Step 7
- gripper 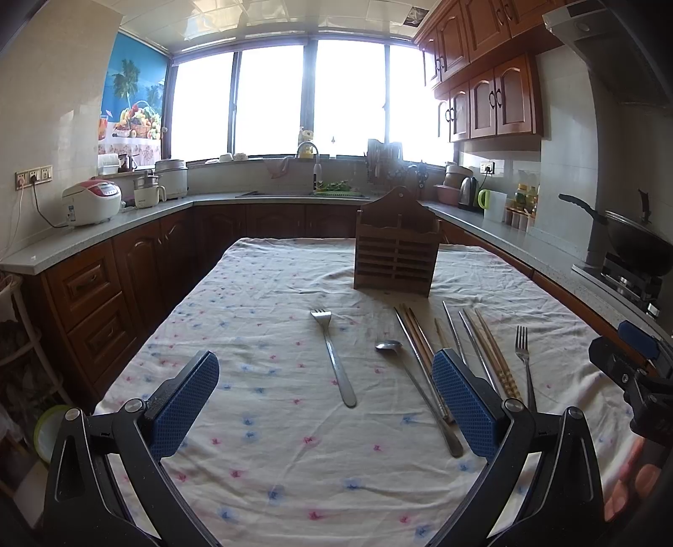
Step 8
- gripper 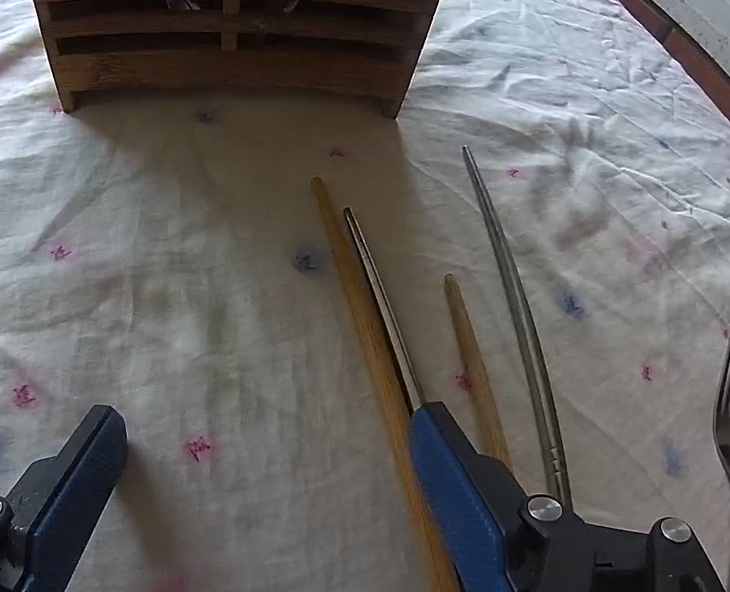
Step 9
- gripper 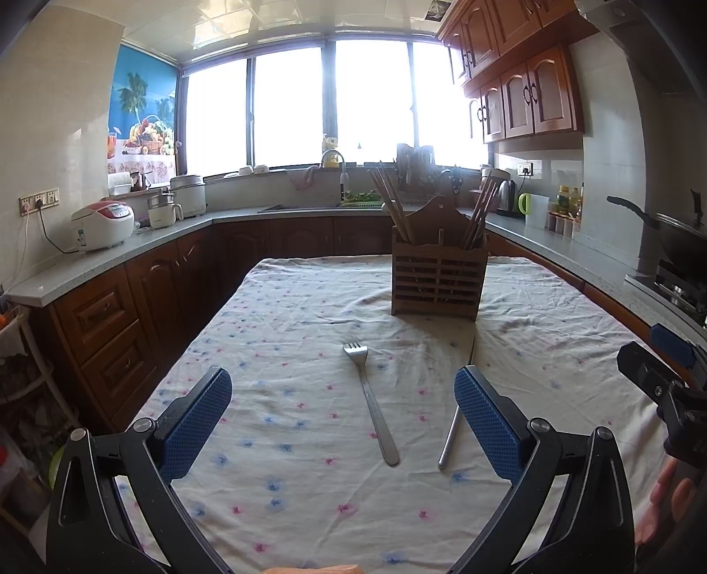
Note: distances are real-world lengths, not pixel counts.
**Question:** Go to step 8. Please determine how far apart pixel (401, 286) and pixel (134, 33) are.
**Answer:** approx 128 millimeters

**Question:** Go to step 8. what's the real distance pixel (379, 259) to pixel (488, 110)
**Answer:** Just about 112 millimeters.

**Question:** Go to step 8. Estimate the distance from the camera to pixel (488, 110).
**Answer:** It's roughly 221 millimeters from the lens.

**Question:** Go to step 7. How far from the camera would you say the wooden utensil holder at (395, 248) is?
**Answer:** 433 millimeters from the camera.

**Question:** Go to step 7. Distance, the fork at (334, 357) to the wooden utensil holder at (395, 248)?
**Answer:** approx 227 millimeters

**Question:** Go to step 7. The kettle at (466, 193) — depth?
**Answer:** About 1433 millimeters.

